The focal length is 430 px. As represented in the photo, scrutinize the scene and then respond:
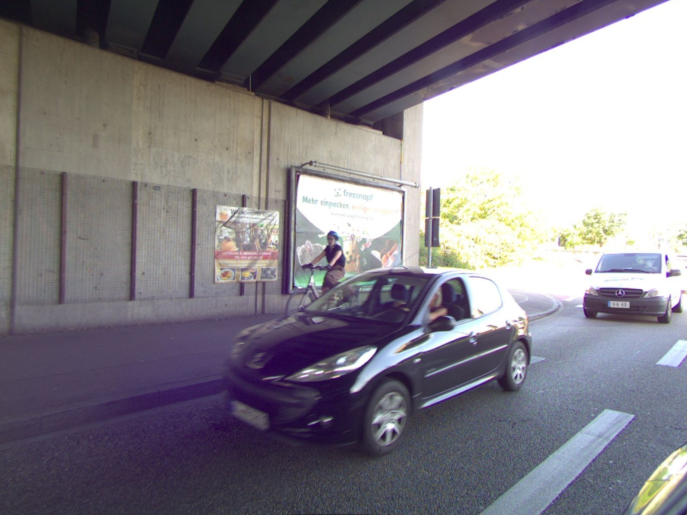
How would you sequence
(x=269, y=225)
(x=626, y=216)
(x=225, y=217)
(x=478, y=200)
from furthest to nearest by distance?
(x=478, y=200), (x=626, y=216), (x=269, y=225), (x=225, y=217)

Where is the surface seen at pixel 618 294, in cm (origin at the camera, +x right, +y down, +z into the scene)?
(711, 92, 1124)

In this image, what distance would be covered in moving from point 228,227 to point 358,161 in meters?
3.99

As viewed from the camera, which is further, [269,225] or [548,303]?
[548,303]

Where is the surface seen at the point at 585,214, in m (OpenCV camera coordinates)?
(35.18, -5.98, 62.99)

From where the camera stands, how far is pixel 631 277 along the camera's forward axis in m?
11.3

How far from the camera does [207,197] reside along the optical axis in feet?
26.8

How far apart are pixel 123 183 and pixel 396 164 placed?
23.2 feet

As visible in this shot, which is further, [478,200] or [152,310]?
[478,200]

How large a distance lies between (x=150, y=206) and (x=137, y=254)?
85 centimetres

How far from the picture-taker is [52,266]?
6533 millimetres

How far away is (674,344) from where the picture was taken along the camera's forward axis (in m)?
7.79

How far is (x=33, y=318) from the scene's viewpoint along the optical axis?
20.9 ft

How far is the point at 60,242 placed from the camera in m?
6.58

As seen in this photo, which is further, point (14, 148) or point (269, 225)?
point (269, 225)

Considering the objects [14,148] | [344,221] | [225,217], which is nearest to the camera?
[14,148]

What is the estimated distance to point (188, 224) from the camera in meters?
7.94

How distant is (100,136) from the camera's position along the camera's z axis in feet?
22.8

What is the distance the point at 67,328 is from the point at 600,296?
12235 millimetres

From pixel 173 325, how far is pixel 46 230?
2408 millimetres

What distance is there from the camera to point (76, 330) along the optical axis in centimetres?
652

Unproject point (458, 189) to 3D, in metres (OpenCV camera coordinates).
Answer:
(16.43, -9.40, 61.29)

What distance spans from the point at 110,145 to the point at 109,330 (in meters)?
2.96
